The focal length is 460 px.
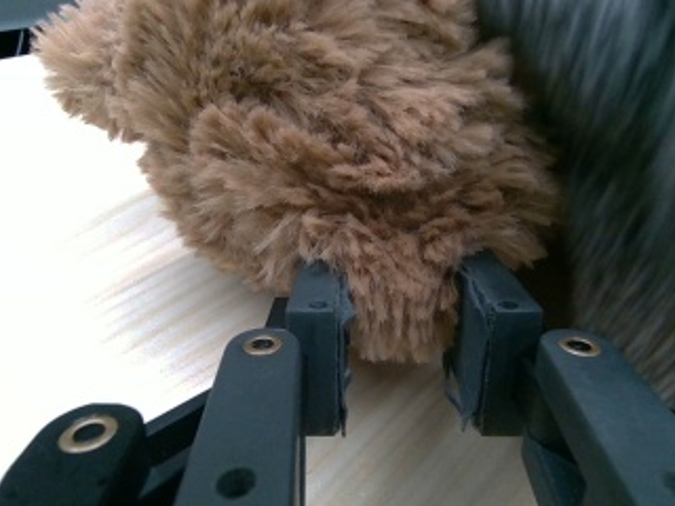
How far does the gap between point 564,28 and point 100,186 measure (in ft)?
0.670

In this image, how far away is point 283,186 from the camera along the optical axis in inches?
3.49

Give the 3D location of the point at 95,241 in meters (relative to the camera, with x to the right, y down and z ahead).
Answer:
(-0.099, -0.005, 0.191)

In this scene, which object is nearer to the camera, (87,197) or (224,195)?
(224,195)

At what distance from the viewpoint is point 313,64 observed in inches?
3.25

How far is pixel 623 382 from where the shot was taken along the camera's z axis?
6.0 centimetres

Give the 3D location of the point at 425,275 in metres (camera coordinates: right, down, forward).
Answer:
(0.017, 0.004, 0.088)

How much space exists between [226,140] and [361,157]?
2.7 centimetres

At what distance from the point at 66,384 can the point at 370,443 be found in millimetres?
94

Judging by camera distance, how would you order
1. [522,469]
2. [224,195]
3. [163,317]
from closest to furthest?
[224,195], [522,469], [163,317]

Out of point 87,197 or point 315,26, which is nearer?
point 315,26

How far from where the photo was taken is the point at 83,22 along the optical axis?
0.117m

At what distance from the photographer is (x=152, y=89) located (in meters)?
0.094

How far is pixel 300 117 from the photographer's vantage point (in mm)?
85

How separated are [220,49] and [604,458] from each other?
87 millimetres

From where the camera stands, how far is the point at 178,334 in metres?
0.156

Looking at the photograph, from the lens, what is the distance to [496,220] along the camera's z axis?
0.298 ft
